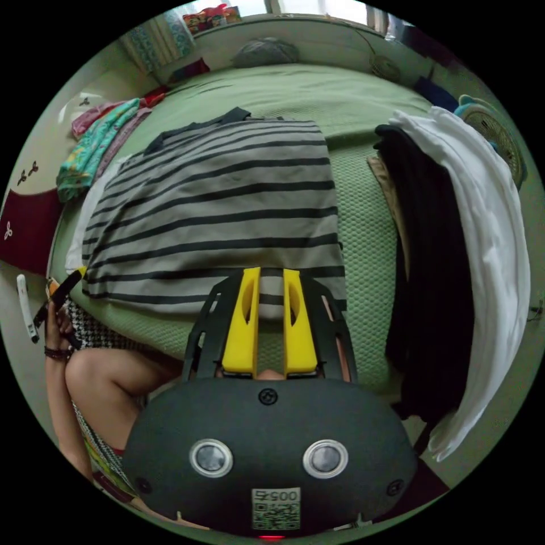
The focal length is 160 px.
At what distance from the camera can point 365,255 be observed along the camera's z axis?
0.17 metres

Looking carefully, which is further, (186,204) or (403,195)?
(186,204)

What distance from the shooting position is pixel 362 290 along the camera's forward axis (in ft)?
0.55

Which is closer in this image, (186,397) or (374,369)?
(186,397)

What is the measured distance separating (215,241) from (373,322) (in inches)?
8.45

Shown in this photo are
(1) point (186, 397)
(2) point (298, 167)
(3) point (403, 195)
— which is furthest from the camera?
(2) point (298, 167)

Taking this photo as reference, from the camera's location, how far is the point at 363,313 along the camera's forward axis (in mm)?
162

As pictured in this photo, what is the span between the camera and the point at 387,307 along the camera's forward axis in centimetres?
16.0

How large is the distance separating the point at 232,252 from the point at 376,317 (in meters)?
0.19

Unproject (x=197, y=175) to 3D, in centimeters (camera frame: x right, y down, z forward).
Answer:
(-11.6, -15.2, 19.6)

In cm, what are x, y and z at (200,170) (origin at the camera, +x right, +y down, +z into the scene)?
(-11.2, -16.1, 19.6)

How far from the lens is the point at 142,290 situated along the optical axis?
0.20 m

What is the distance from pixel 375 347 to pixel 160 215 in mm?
354

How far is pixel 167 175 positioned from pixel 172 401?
1.029ft

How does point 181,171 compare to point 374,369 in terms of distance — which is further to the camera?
point 181,171

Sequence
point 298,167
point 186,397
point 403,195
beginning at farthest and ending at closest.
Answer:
point 298,167 → point 403,195 → point 186,397

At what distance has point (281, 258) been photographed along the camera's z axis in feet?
0.60

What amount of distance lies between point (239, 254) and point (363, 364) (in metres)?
0.20

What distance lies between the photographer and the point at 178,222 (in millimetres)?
198

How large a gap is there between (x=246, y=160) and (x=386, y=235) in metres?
0.22

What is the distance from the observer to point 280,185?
0.18 meters

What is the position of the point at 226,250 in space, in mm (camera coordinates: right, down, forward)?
(-57, -31, 185)

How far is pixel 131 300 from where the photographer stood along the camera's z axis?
0.19 m
